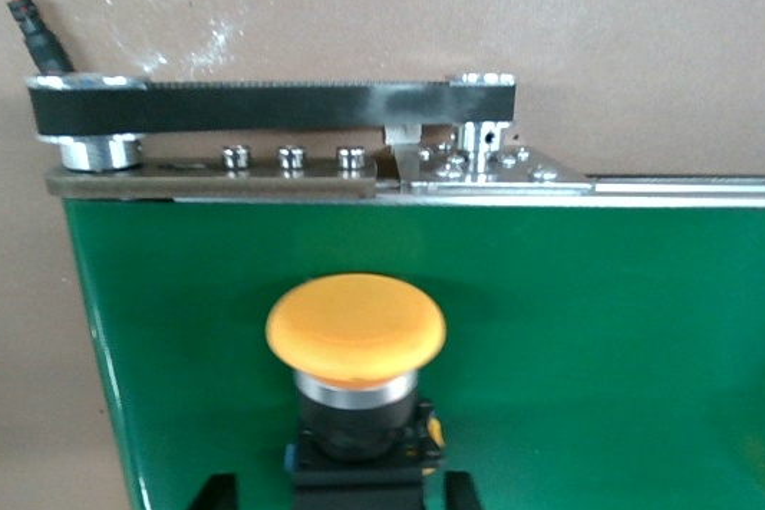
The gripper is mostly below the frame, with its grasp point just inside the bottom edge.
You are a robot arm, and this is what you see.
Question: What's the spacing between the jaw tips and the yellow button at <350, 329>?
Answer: 6.3 cm

